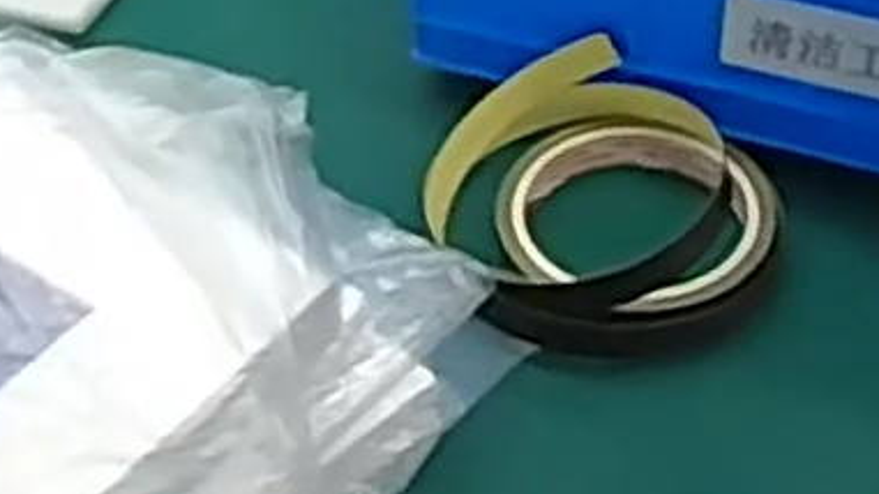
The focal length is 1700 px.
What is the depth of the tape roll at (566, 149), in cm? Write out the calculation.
Edge pixels: (477, 102), (721, 332)
True size: about 11.2 cm
Size in pixels = sqrt((721 - 477)^2 + (332 - 102)^2) = 335 px
Distance from the camera = focal length * true size / size in pixels = 1700 * 11.2 / 335 = 56.8 cm
